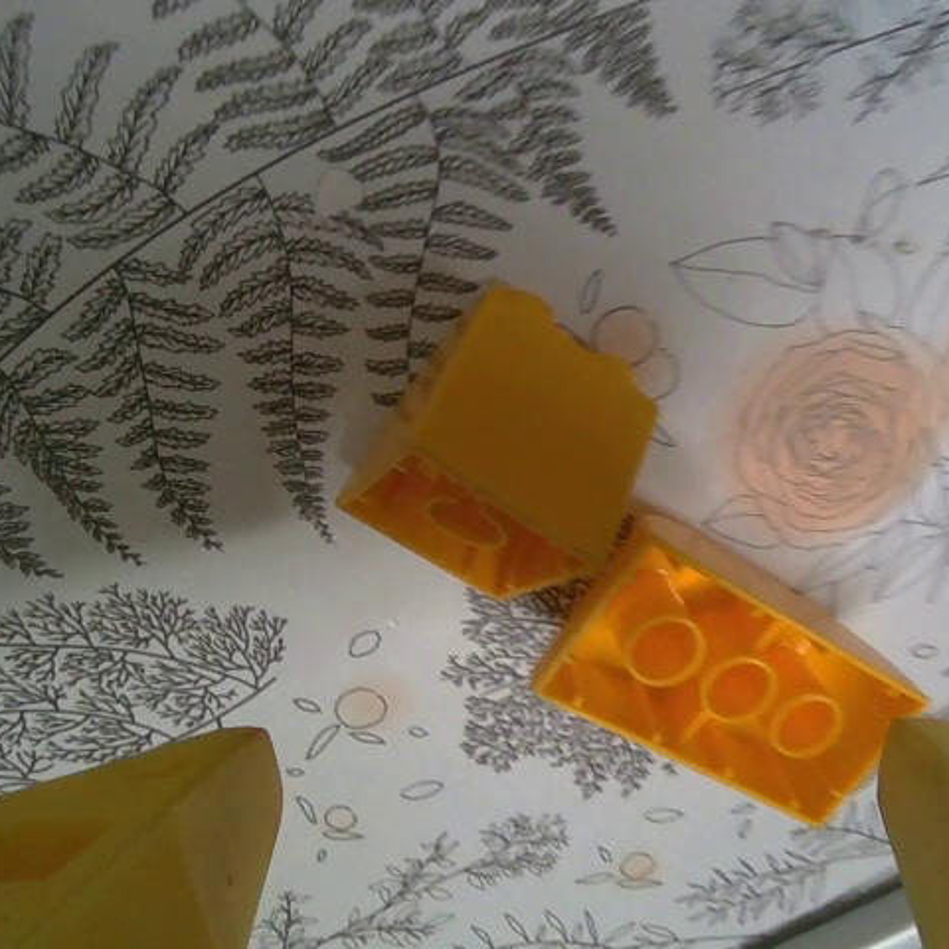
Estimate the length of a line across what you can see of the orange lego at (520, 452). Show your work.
Actual size ≈ 4.2 cm
Endpoints: (443, 569), (589, 350)
Apparent size = √((589 - 443)² + (569 - 350)²) = 263 px
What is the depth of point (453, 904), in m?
0.162
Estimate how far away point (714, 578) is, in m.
0.116
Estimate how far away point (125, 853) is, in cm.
6.4
